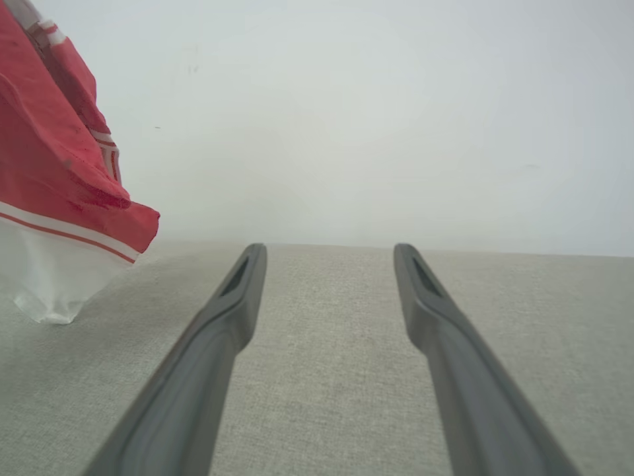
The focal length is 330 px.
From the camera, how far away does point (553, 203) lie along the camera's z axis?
1.608 ft

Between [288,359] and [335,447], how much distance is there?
0.259ft

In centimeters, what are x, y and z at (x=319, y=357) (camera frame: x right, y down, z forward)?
(0.2, 9.6, 25.7)

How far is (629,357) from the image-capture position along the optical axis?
0.744ft

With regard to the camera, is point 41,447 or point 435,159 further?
point 435,159

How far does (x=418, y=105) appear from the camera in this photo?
48.1cm

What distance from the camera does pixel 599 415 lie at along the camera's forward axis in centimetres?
19.2

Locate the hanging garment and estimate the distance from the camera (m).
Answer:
(19, 164), 0.240 m

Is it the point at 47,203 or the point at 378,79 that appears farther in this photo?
the point at 378,79

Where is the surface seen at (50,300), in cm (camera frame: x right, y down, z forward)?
(-25.1, 5.9, 30.3)

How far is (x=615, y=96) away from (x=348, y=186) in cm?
40.3

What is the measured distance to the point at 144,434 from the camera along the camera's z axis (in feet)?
0.179

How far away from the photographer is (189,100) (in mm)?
568

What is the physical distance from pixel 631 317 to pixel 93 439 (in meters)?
0.438

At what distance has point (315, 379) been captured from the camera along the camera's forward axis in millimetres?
239

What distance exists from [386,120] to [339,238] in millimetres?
225

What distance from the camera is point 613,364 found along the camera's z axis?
8.81 inches

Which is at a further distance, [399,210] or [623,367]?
[399,210]
